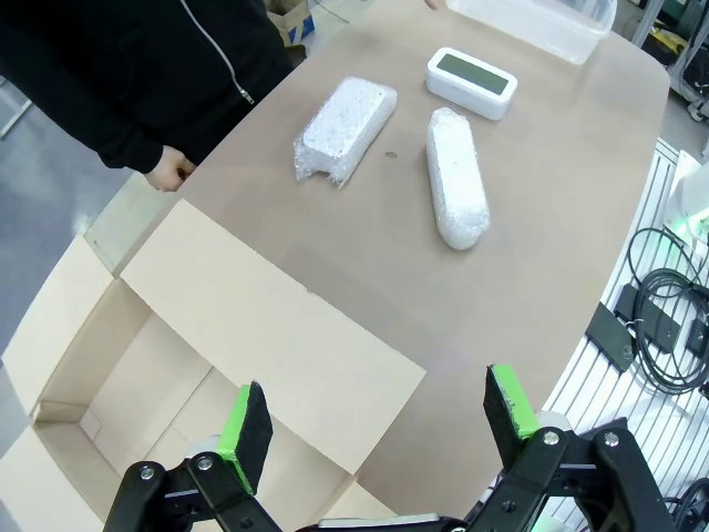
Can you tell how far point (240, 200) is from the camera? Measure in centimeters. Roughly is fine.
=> 56cm
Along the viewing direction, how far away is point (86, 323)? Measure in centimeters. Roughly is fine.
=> 41cm
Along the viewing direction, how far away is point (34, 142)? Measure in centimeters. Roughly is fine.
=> 186cm
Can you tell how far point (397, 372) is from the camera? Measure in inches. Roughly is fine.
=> 14in
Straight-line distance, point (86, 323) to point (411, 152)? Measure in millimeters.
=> 493mm
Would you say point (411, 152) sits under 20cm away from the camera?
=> no
